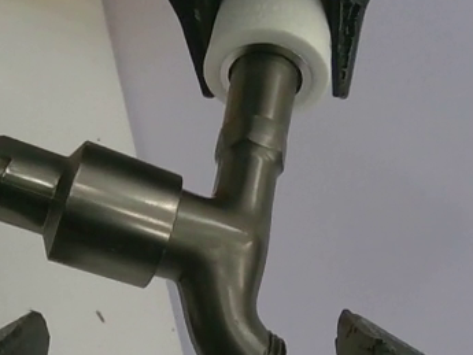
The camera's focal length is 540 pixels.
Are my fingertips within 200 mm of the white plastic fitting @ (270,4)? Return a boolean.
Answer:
true
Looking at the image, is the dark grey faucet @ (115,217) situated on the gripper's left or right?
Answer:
left
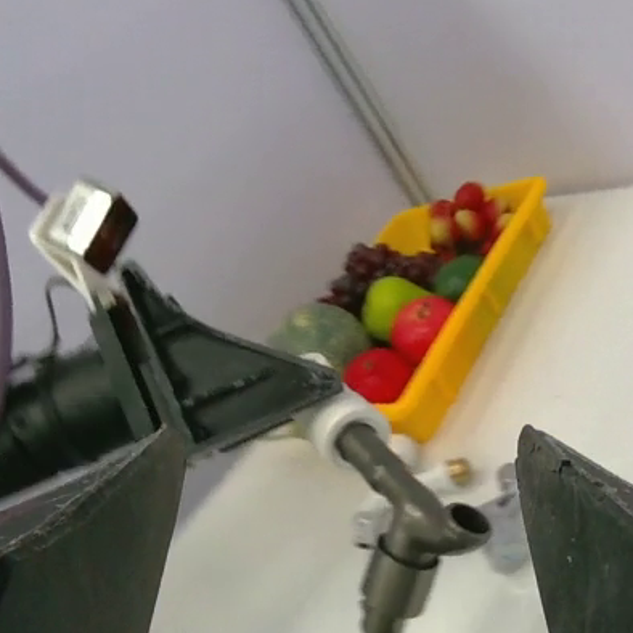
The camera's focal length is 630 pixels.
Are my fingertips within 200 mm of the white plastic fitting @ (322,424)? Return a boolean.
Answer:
true
